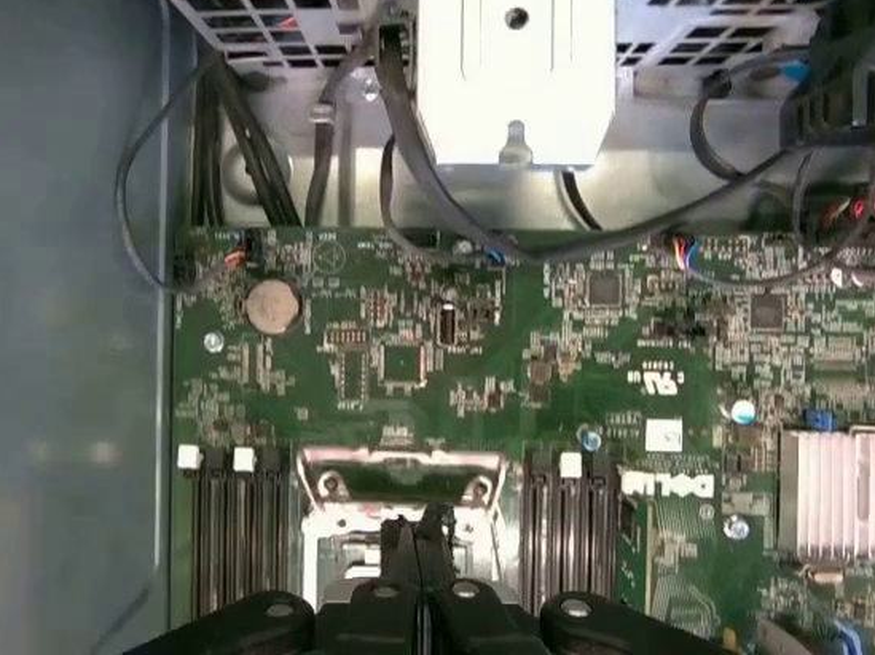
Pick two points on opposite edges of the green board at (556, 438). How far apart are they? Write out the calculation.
Physical size ≈ 22.6 cm
Opposite edges: (173, 424), (777, 447)
Size in pixels = √((777 - 173)² + (447 - 424)²) = 604 px
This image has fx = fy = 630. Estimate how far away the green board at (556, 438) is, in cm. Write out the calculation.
Distance = focal length · physical size / size in pixels = 630 · 22.6 / 604 = 23.6 cm
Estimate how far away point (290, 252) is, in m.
0.243
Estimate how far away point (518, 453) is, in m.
0.236
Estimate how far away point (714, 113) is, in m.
0.245
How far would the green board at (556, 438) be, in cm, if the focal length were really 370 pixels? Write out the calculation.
Distance = focal length · physical size / size in pixels = 370 · 22.6 / 604 = 13.8 cm
